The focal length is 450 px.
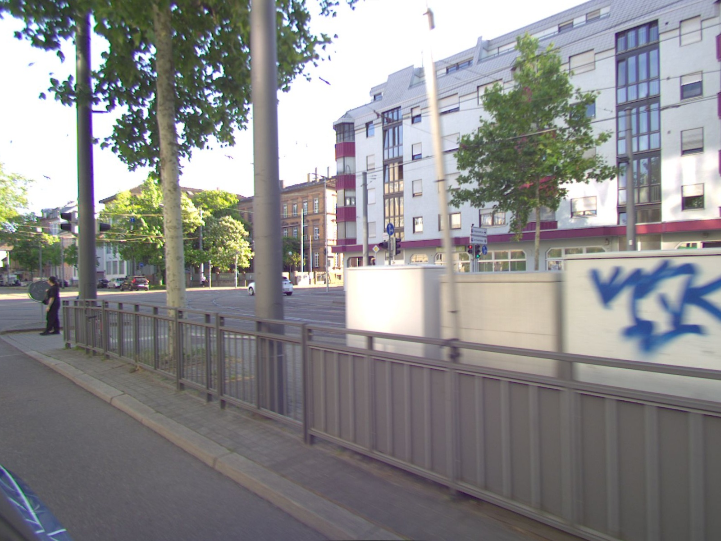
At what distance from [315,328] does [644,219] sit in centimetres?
2044

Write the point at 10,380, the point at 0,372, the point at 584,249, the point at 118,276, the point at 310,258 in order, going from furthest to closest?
the point at 118,276 → the point at 310,258 → the point at 584,249 → the point at 0,372 → the point at 10,380

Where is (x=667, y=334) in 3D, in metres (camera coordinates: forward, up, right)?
(2.02, -0.29, 1.41)

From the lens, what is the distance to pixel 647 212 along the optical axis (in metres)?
23.6

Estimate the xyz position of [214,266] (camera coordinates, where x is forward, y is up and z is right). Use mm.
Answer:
(59909, 552, -19228)

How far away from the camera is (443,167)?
2596 millimetres

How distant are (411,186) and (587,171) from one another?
20.3 meters

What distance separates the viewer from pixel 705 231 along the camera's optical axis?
2083cm

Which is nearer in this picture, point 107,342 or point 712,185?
point 107,342

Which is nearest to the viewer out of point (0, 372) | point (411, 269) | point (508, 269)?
point (0, 372)

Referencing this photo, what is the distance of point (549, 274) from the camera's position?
89.7ft

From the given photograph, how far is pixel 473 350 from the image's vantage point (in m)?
9.60

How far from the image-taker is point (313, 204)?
238 feet

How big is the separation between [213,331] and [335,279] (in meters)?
67.4

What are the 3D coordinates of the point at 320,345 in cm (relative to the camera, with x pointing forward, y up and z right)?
(1104, -179, -97)

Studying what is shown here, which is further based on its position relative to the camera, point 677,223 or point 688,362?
point 677,223

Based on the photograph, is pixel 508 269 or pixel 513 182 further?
pixel 508 269

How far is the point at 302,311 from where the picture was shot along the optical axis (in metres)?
23.3

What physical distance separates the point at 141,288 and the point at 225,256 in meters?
13.1

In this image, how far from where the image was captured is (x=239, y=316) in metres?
20.8

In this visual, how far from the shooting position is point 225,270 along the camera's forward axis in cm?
5932

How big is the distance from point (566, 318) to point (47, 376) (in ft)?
27.3

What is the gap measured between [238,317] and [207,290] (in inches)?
1741
